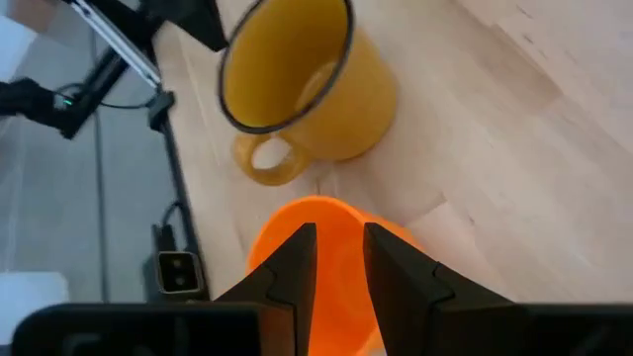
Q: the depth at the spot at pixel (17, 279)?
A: 236.9 cm.
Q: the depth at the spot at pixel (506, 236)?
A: 19.6 cm.
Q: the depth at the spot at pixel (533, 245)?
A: 18.8 cm.
